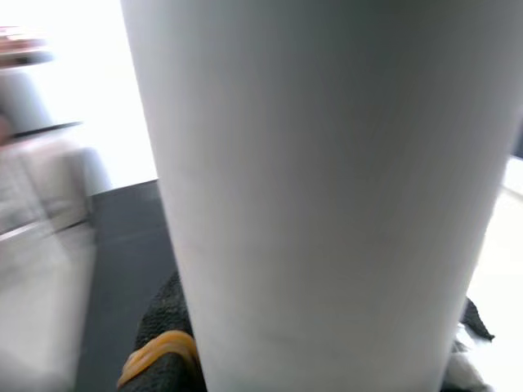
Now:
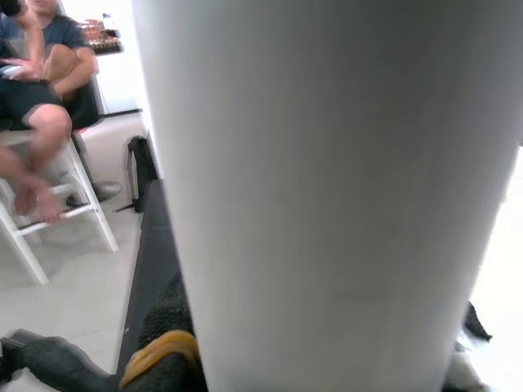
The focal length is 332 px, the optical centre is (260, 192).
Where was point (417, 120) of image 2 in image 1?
out of view
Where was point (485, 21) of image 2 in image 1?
out of view
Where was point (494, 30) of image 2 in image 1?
out of view
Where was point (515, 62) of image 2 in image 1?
out of view
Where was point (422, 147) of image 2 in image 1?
out of view
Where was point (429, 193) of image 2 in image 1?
out of view
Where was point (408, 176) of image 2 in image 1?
out of view
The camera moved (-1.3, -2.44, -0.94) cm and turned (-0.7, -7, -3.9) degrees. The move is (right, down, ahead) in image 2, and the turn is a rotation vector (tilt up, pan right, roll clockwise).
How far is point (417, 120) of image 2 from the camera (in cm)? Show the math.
In image 1: out of view, so can't triangulate
Depth by eye ≈ 4.2 cm
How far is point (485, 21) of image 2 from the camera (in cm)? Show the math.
In image 1: out of view, so can't triangulate
Depth by eye ≈ 3.8 cm
